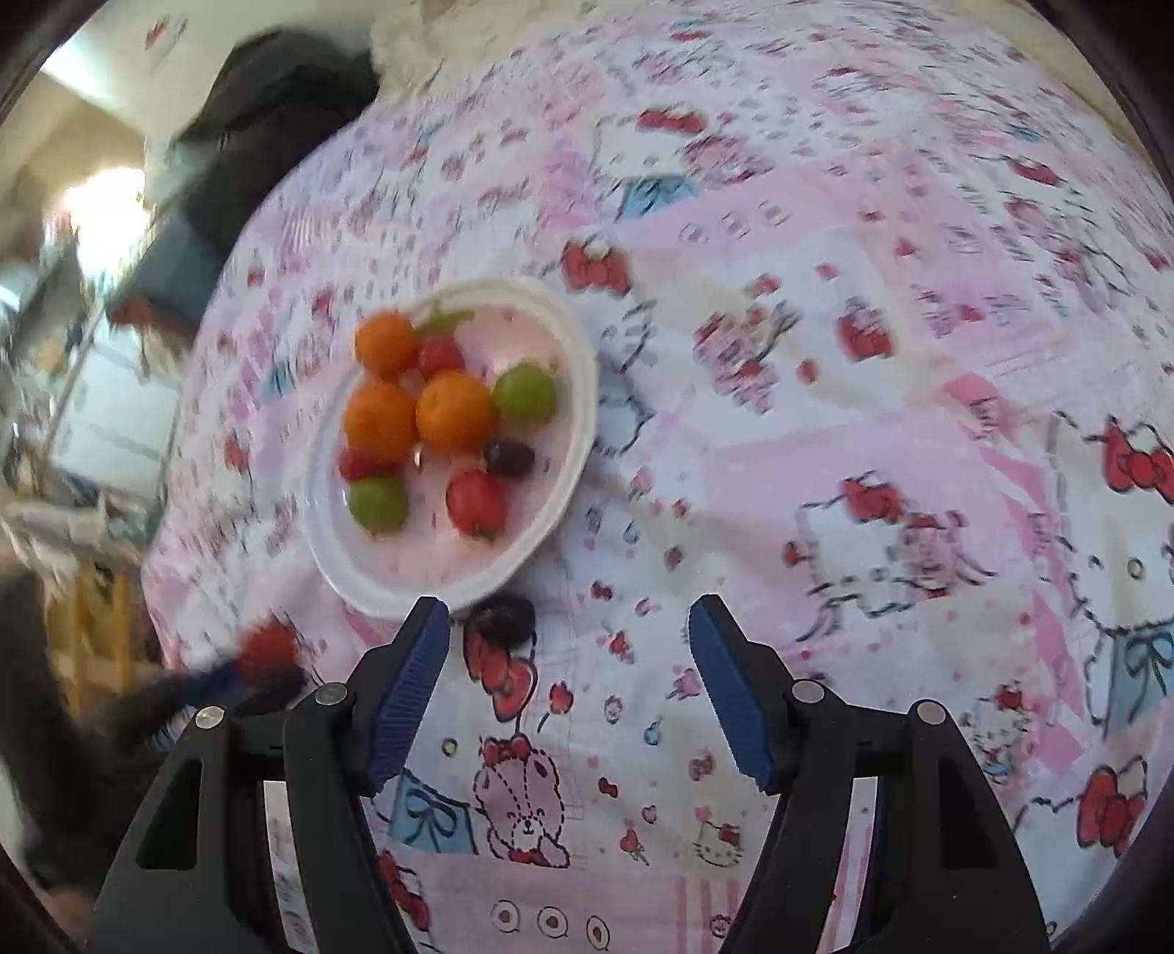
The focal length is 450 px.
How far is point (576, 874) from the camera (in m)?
0.132
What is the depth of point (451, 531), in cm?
23.2
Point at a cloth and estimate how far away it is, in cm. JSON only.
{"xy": [866, 273], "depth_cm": 15.7}
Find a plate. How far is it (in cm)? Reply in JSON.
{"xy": [381, 574], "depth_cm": 22.9}
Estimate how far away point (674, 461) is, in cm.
18.1
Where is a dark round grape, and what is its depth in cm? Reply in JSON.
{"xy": [507, 459], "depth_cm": 21.1}
